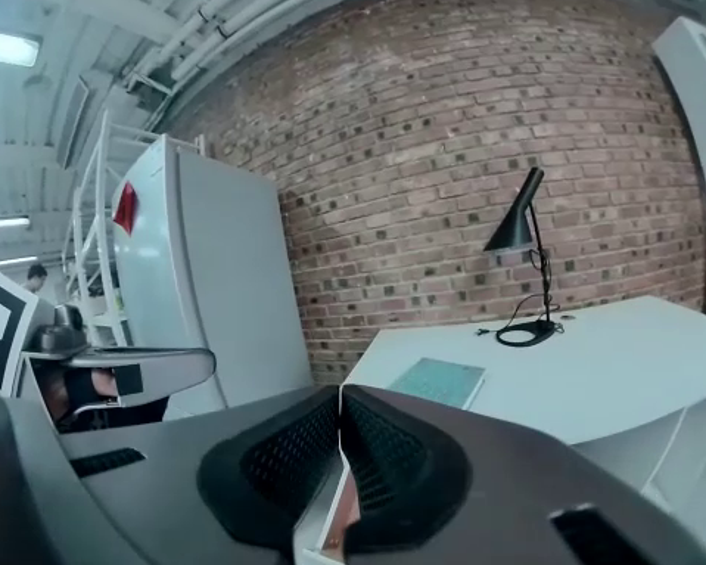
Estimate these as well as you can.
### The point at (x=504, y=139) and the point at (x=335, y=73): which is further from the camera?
The point at (x=335, y=73).

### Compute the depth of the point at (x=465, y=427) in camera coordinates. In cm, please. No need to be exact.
7 centimetres.

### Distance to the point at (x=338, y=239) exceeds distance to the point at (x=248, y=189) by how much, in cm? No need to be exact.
18 centimetres.

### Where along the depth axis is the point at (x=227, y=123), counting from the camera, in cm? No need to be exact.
101 centimetres.

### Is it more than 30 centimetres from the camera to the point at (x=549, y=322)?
Yes.

